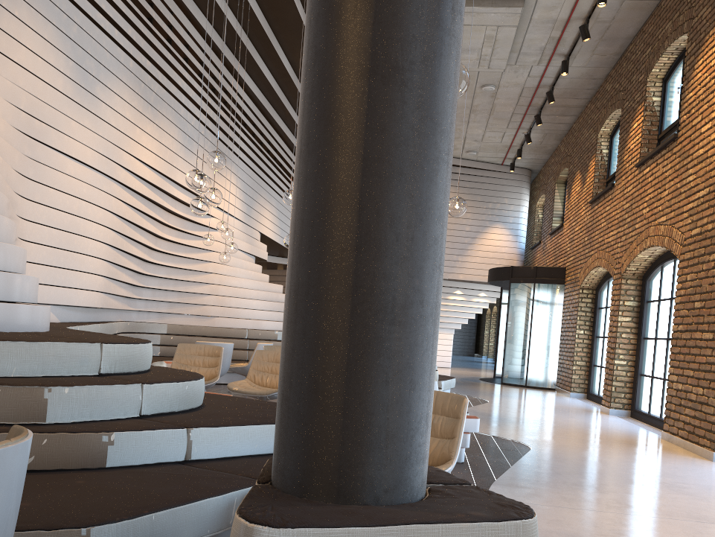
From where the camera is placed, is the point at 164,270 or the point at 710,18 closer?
the point at 710,18

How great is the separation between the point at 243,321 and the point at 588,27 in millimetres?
7246

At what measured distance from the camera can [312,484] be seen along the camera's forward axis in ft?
4.56

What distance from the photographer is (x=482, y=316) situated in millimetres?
35642

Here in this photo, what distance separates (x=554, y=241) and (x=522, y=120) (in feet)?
10.1

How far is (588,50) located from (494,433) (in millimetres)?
7617

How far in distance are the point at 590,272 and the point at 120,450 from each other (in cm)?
1128

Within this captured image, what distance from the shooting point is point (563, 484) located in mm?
4944

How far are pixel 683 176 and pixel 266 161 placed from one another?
26.7ft

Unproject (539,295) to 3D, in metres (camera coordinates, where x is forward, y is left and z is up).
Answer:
(14.99, -4.13, -0.62)

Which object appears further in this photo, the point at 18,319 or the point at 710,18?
the point at 710,18

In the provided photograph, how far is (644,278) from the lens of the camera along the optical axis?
1041 centimetres

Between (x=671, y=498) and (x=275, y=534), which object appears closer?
(x=275, y=534)

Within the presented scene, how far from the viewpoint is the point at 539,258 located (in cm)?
1872

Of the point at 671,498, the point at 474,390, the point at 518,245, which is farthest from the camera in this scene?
the point at 518,245

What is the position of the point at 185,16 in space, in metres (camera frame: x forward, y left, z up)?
(9.47, 2.38, 3.45)

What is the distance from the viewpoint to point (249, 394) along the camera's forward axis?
645 cm

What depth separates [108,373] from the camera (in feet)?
11.2

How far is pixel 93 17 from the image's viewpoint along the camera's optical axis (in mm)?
6844

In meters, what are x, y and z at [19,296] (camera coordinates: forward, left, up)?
(3.93, 2.04, -0.17)

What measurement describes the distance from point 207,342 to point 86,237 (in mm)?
2104

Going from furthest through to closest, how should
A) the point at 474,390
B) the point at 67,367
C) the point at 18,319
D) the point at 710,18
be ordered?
1. the point at 474,390
2. the point at 710,18
3. the point at 18,319
4. the point at 67,367

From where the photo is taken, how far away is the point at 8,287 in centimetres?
384
